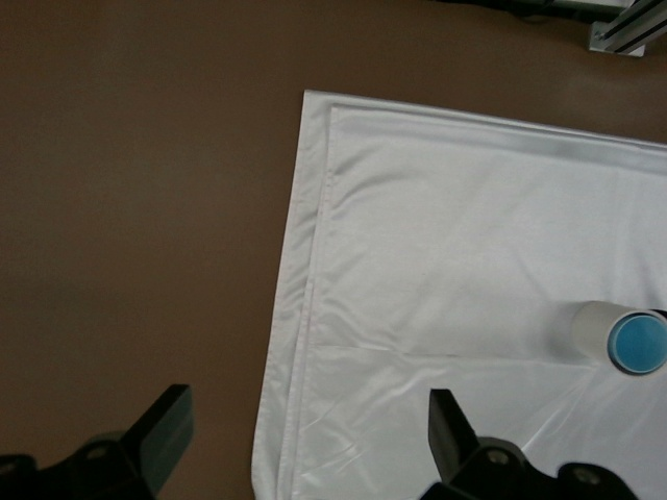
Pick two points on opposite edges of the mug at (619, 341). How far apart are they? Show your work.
Physical span: about 8.6 cm
Endpoints: (615, 367), (625, 307)
Span in pixels = sqrt((625 - 615)^2 + (367 - 307)^2) = 61 px
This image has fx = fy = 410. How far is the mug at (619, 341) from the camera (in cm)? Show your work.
Depth = focal length * physical span / span in pixels = 410 * 8.6 / 61 = 57.8 cm
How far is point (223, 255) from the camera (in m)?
0.60
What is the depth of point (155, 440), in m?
0.12
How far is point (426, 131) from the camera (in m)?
0.59
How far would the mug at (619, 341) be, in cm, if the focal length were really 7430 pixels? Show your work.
Depth = focal length * physical span / span in pixels = 7430 * 8.6 / 61 = 1047.5 cm
